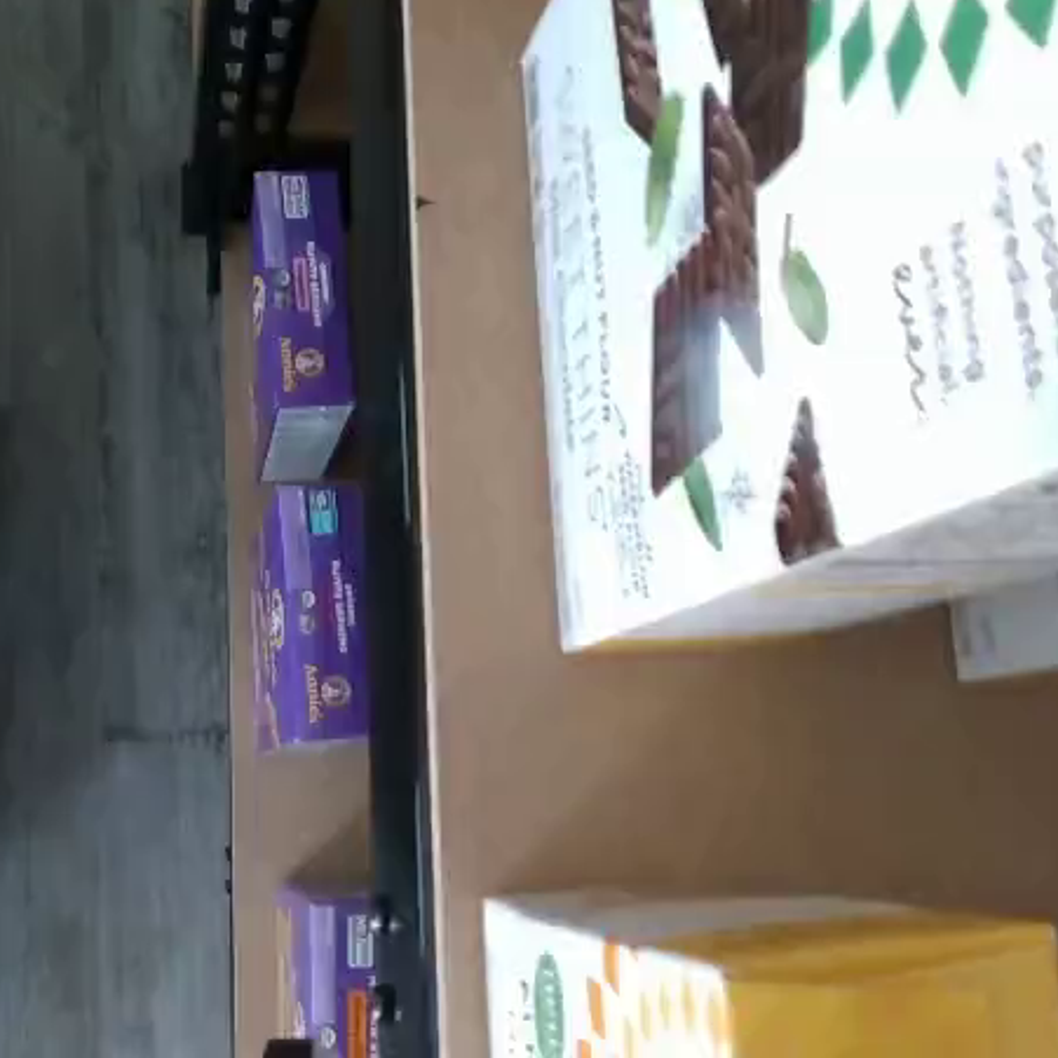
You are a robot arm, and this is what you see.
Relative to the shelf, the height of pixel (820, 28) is 142 mm.
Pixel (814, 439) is 127 mm above the shelf.
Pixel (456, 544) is 0 mm above the shelf.
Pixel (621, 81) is 68 mm above the shelf.
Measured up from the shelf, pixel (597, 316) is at 46 mm.
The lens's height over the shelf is 298 mm.
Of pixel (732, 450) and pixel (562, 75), pixel (562, 75) is lower.
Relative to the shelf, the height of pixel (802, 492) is 121 mm.
